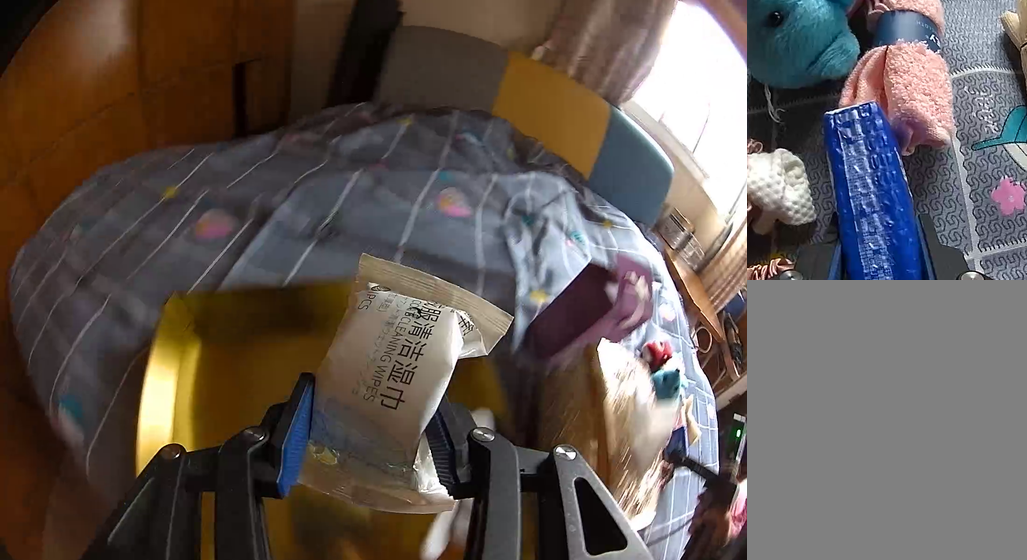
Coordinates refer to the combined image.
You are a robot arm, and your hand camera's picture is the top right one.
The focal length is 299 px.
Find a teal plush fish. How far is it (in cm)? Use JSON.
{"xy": [797, 29], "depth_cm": 14.1}
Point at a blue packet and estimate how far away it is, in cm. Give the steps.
Pixel: (875, 197)
Opposite edges: (836, 207), (911, 195)
Apparent span = √((911 - 836)² + (207 - 195)²) = 76 px
True span ≈ 2.7 cm
Distance from the camera = focal length × true span / apparent span = 299 × 2.7 / 76 = 10.6 cm
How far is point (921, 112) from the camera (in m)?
0.134
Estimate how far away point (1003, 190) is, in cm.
14.9
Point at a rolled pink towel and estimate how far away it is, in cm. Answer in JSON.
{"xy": [910, 57], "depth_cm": 14.6}
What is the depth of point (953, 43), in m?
0.191
